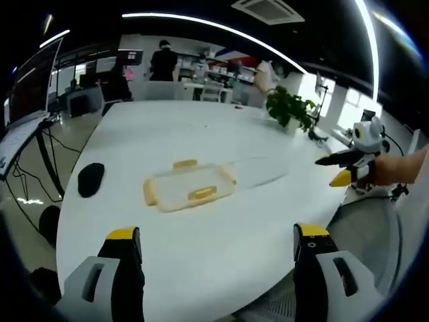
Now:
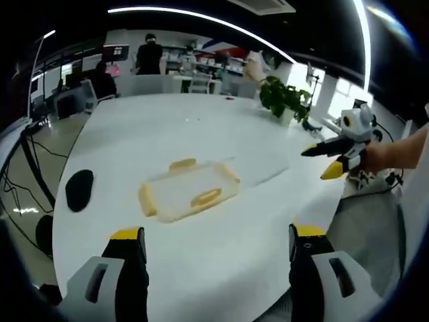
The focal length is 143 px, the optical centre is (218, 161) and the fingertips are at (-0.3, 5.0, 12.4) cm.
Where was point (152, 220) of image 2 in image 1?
[153, 209]
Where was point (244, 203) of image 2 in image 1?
[239, 202]
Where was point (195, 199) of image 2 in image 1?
[191, 193]
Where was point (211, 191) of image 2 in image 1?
[206, 188]
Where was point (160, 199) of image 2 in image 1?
[161, 193]
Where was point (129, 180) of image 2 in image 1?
[136, 174]
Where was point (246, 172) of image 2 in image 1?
[244, 175]
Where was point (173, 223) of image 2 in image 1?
[172, 213]
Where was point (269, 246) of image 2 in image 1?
[266, 248]
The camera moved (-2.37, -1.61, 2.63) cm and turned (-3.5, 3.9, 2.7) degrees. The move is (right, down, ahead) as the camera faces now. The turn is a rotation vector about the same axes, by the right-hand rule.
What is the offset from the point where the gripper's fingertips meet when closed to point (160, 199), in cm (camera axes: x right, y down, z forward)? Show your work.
Match in image 1: (161, 193)
Lens distortion: too large to triangulate
Depth ≈ 23.4 cm
Right of the camera ≈ -10.4 cm
Down from the camera ≈ 6.8 cm
Offset = (right, down, depth) - fingertips = (-10.4, 6.8, 23.4) - (-0.3, 5.0, 12.4) = (-10.1, 1.8, 11.0) cm
Between the fingers? no
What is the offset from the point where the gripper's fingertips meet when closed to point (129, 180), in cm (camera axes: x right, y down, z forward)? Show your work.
Match in image 1: (136, 174)
Lens distortion: significant, but it mostly cancels in the depth
Corrected for the turn = (136, 174) rotated by (3.5, -3.9, -2.7) degrees = (123, 170)
Disparity in y = 170 - 180 = -10 px
Pixels from centre = 170 - 161 = 9 px
Depth = (focal length · move down - pixels from centre · move ahead) / disparity = (143 · (-1.61) - 9 · 2.63) / (-10) = (-230.23 - 23.67) / (-10) = -253.9 / (-10) = 25.4 cm
Right of the camera ≈ -18.6 cm
Down from the camera ≈ 3.8 cm
Offset = (right, down, depth) - fingertips = (-18.6, 3.8, 25.4) - (-0.3, 5.0, 12.4) = (-18.3, -1.2, 13.0) cm
Between the fingers? no
